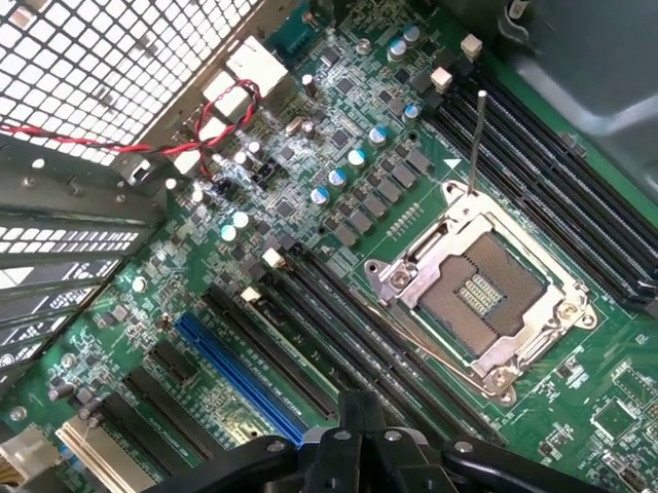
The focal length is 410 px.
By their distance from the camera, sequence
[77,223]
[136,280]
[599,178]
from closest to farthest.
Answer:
[77,223] < [599,178] < [136,280]

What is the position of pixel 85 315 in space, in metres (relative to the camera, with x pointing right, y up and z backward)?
(-0.132, -0.035, -0.219)

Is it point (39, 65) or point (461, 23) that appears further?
point (461, 23)

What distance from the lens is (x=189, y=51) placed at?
0.530ft

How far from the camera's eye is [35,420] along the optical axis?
0.22m

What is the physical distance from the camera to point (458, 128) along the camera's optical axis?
20.1 cm

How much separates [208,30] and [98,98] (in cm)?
5.1

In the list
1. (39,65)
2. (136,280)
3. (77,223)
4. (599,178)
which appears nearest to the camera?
(39,65)

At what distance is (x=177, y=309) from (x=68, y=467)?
0.11 m

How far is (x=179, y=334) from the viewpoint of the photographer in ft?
0.71

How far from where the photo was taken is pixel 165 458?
0.699 feet

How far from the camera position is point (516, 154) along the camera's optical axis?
0.654ft

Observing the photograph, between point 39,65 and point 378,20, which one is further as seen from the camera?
point 378,20

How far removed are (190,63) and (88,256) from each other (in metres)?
0.10

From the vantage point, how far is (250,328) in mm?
200

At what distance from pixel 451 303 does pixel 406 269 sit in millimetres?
29

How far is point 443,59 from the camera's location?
19.8cm

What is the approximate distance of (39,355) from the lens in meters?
0.22

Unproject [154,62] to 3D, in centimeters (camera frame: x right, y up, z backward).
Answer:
(-6.5, 7.1, -15.1)

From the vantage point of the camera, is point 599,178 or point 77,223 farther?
point 599,178

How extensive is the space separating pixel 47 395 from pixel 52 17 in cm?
19.9

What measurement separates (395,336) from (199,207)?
0.12 metres

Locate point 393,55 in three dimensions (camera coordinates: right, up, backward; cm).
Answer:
(3.2, 9.8, -20.1)
